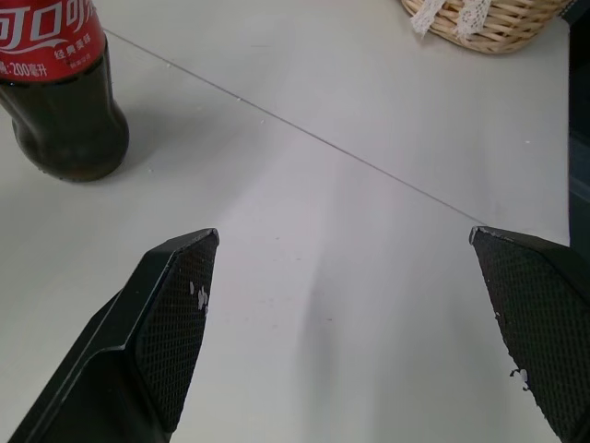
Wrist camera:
> Camera-to-surface at 348,160 range? Use a full sentence.
The camera's distance to the surface at 348,160 comes out to 28.1 cm.
> Estimate the real-world distance between the surface at 321,232 and the surface at 143,152. Use a full sentence.
The real-world distance between the surface at 321,232 and the surface at 143,152 is approximately 12.7 cm.
> Tell me the distance from the viewpoint to the surface at 321,232. Use a full sentence.
The camera's distance to the surface at 321,232 comes out to 24.3 cm.
> Need depth of the surface at 163,139 from the camera. Use a full sentence.
From where the picture was taken, the surface at 163,139 is about 24.4 cm away.
> Depth order question: does the surface at 403,277 come after the surface at 300,110 going away from the camera?
No
> How far away from the viewer does the surface at 143,152 sit? Use a full sentence.
From the viewpoint of this photo, the surface at 143,152 is 23.5 cm away.
